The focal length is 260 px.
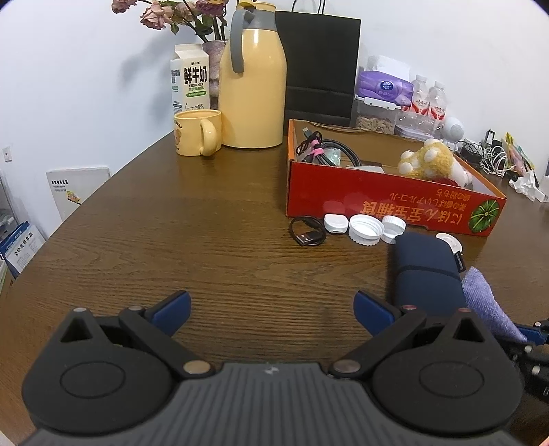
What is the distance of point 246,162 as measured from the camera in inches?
17.31

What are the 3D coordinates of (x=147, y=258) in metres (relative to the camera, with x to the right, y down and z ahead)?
(-0.125, 0.029, 0.233)

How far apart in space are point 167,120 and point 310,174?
25.37 inches

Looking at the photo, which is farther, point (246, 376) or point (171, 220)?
point (171, 220)

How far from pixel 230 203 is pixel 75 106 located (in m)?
0.870

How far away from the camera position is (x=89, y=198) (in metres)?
0.327

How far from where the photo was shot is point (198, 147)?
17.61 inches

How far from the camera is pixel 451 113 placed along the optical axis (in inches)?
24.24

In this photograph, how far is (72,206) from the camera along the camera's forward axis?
0.909m

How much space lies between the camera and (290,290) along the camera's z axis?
0.214m

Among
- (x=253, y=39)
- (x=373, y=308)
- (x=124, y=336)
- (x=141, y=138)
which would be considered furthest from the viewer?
(x=141, y=138)

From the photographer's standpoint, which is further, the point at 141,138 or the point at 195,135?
the point at 141,138

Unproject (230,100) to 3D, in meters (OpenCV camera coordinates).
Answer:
(-0.082, -0.249, 0.446)

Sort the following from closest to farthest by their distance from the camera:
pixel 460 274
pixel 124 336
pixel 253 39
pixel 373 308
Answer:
pixel 124 336, pixel 373 308, pixel 460 274, pixel 253 39

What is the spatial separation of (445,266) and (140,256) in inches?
11.72

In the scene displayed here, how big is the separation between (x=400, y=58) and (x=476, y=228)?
561 mm

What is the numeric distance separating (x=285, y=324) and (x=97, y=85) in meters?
0.947

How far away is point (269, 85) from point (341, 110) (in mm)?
218

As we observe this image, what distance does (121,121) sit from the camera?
0.706m

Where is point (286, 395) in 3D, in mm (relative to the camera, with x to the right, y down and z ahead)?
(3, 38, 49)

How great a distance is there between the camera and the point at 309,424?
40mm

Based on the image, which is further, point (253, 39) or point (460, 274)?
point (253, 39)

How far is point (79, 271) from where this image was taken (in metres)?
0.208
